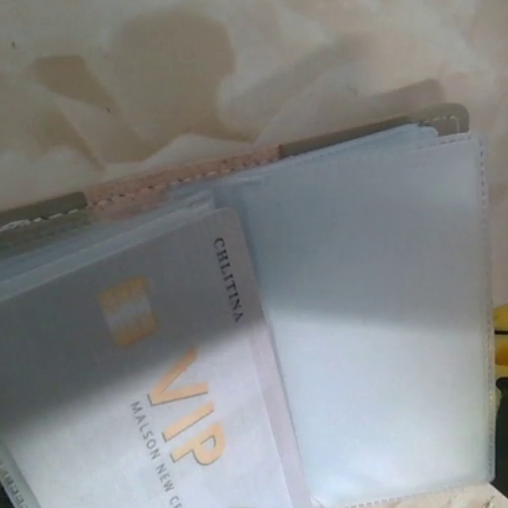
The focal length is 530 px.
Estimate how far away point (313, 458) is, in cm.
13.6
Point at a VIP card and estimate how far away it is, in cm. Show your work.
Position in the image: (161, 429)
Opposite edges: (14, 466), (283, 398)
Size in the image = √((283 − 14)² + (466 − 398)²) = 277 px
Real size ≈ 5.6 cm
Distance from the camera = focal length × real size / size in the image = 530 × 5.6 / 277 = 10.7 cm
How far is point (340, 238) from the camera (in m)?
0.113
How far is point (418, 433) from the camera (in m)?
0.135
